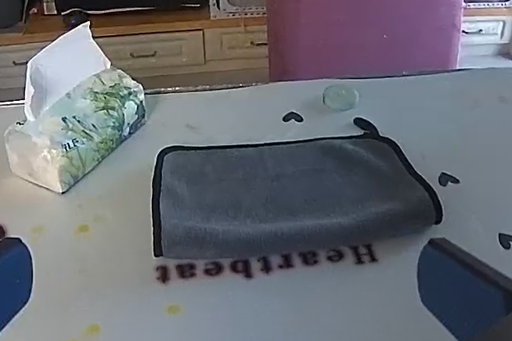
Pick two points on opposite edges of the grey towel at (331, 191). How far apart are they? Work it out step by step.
Real size ≈ 29.8 cm
Opposite edges: (152, 206), (430, 184)
Apparent size = √((430 - 152)² + (206 - 184)²) = 279 px
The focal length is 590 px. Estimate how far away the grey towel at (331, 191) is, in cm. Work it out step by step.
Depth = focal length · real size / apparent size = 590 · 29.8 / 279 = 63.0 cm
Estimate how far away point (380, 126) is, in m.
0.75
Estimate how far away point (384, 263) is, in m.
0.55
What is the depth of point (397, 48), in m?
2.09
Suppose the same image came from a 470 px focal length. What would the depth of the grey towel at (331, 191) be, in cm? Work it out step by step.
Depth = focal length · real size / apparent size = 470 · 29.8 / 279 = 50.2 cm
